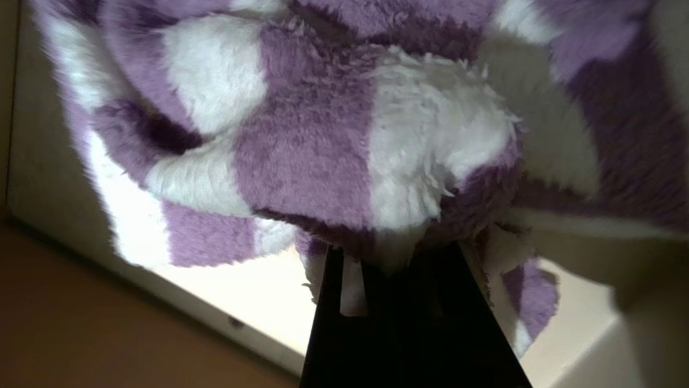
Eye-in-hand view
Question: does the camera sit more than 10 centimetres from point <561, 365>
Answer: Yes

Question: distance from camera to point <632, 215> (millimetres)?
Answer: About 134 millimetres

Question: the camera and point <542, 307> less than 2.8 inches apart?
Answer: No

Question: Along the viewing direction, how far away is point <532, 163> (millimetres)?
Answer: About 130 millimetres

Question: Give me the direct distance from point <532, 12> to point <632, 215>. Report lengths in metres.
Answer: About 0.071 metres

